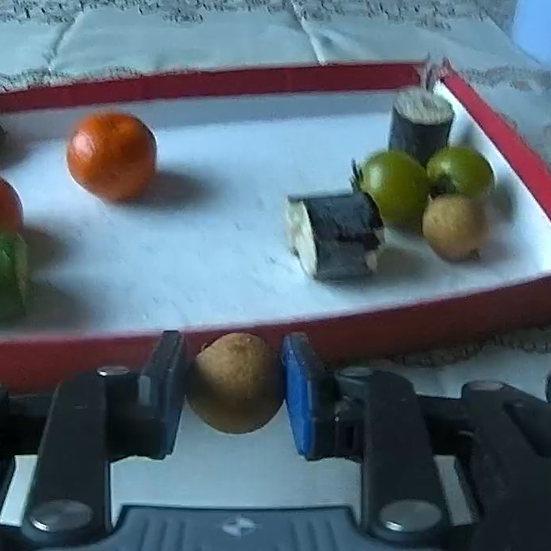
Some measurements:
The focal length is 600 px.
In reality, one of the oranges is 43 mm wide.
